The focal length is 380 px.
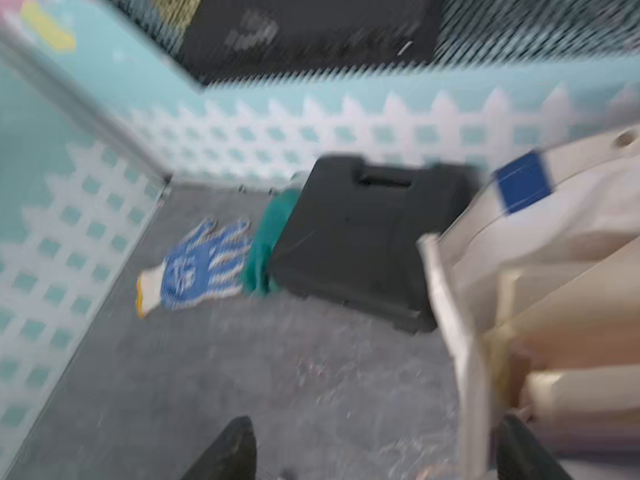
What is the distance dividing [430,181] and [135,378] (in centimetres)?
50.7

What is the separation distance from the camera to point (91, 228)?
0.788 m

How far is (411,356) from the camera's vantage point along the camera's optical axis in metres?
0.449

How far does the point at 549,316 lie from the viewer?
0.868ft

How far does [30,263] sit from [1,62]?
293 millimetres

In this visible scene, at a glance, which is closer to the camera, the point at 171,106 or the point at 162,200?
the point at 171,106

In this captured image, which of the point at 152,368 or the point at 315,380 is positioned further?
the point at 152,368

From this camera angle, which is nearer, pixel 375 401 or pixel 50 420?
pixel 375 401

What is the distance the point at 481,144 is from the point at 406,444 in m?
0.336

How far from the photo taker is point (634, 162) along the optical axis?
0.772 feet

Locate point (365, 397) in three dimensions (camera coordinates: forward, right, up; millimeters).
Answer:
(451, 56, -171)

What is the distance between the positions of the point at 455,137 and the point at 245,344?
15.18 inches

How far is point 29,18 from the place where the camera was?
0.606m

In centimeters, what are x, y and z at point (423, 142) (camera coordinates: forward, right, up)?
(48.8, 13.9, 12.0)

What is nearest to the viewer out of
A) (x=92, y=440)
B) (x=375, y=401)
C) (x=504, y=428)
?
(x=504, y=428)

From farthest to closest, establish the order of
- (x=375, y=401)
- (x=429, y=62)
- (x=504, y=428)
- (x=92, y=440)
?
(x=92, y=440), (x=375, y=401), (x=429, y=62), (x=504, y=428)

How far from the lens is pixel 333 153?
1.922ft

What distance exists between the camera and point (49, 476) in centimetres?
60.0

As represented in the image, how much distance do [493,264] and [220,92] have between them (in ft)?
1.514

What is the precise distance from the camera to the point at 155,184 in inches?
34.24

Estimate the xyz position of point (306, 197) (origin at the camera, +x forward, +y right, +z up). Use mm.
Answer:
(558, -16, 58)

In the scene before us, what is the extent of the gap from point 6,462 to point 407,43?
0.871 meters

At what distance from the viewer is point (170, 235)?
0.751 m
